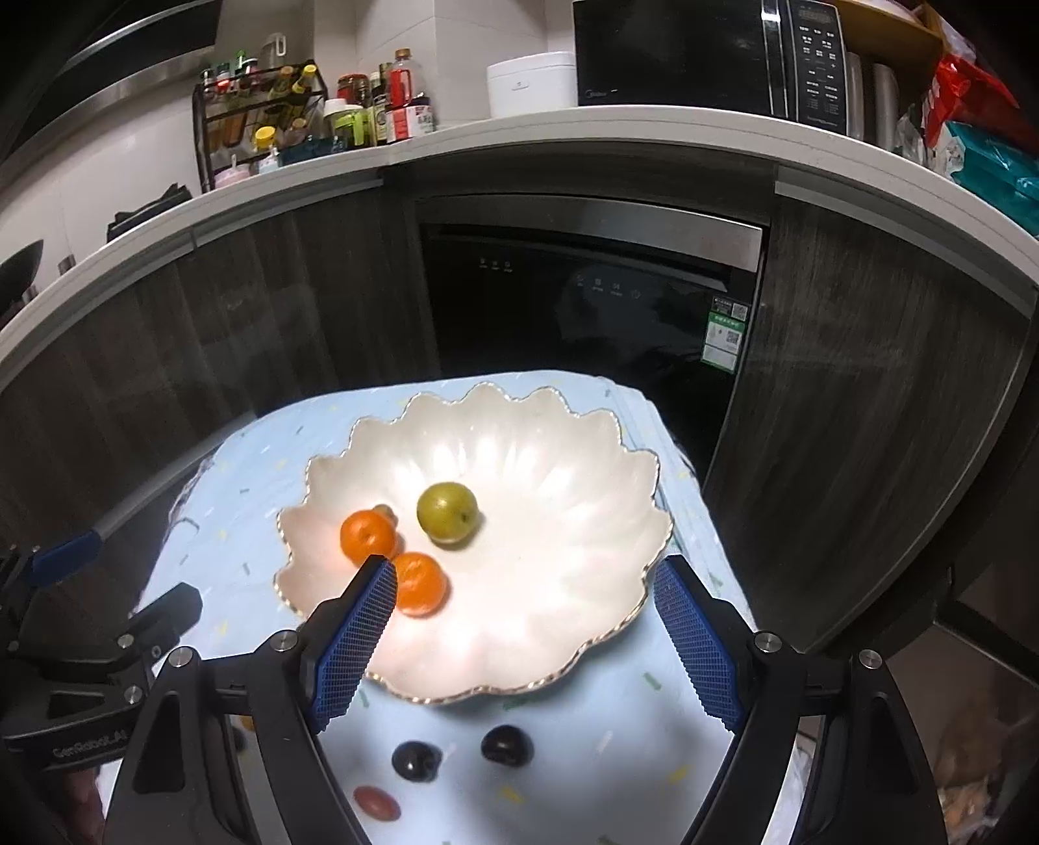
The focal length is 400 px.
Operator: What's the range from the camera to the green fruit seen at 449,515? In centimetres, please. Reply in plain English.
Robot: Looking through the camera, the green fruit seen at 449,515 is about 28.8 cm away.
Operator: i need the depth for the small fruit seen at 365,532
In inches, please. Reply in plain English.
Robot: The small fruit seen at 365,532 has a depth from the camera of 10.9 in.
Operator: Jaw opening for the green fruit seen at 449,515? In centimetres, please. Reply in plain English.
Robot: The real-world width of the green fruit seen at 449,515 is close to 4.8 cm.
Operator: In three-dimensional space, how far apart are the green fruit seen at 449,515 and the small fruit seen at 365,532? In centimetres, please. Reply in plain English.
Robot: Measured in 3D, the distance from the green fruit seen at 449,515 to the small fruit seen at 365,532 is 6.6 cm.
